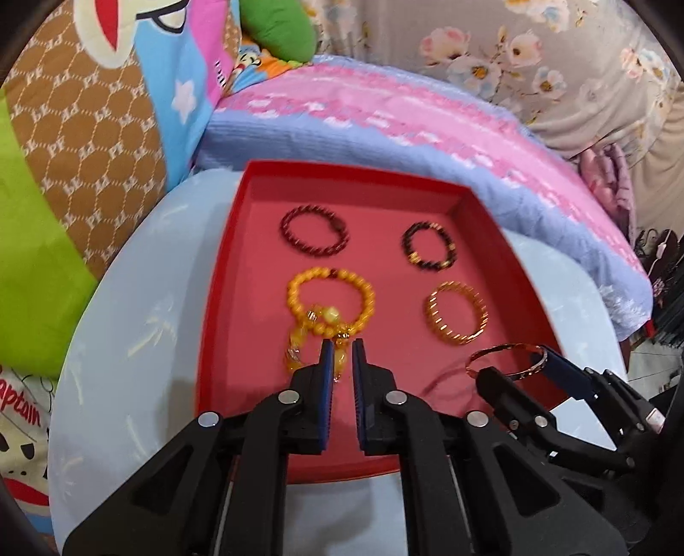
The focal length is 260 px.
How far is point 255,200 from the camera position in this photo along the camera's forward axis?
245 millimetres

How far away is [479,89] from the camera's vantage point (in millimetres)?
759

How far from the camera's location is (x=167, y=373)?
0.453 feet

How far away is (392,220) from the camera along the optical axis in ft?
0.878

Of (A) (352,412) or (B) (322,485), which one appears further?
(A) (352,412)

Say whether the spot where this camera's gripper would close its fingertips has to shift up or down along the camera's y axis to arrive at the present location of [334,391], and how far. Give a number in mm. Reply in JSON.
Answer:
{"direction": "down", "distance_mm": 37}

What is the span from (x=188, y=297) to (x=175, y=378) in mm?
64

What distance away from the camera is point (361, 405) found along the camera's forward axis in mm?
76

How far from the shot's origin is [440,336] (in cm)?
19.4

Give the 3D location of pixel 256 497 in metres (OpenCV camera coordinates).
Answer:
(-0.017, 0.045, 0.038)

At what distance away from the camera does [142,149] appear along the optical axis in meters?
0.178

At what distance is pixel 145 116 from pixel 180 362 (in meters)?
0.229

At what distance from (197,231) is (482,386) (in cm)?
25.1

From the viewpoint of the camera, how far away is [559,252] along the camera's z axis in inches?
12.70

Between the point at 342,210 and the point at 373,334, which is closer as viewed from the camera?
the point at 373,334

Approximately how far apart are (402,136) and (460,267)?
22.3 cm

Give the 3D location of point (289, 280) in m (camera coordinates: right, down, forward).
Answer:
(-0.041, 0.002, 0.201)

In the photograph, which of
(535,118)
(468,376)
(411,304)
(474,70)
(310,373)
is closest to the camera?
(310,373)

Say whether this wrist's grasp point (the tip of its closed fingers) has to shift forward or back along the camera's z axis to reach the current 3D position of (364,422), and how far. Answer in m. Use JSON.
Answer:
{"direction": "back", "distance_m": 0.062}

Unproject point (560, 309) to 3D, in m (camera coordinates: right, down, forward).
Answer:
(0.270, 0.039, 0.241)

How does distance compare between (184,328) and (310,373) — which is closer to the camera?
(310,373)

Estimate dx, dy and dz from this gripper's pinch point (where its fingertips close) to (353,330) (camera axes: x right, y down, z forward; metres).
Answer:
(0.008, 0.002, 0.052)

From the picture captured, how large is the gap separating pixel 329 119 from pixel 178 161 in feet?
0.704

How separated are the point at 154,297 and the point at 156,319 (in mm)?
20

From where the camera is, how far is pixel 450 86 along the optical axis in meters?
0.765

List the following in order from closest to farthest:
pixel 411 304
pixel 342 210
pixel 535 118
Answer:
pixel 411 304 → pixel 342 210 → pixel 535 118

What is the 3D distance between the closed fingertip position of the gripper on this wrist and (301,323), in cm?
5.5
